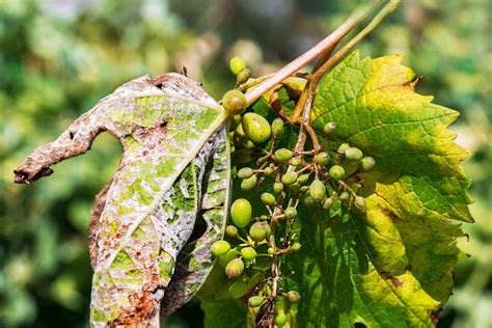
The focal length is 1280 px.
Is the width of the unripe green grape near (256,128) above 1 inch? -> Nope
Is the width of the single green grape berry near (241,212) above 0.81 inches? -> Nope
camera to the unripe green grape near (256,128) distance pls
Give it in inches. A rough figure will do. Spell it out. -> Twenty-two inches
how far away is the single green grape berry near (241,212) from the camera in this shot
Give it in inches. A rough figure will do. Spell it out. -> Twenty-one inches
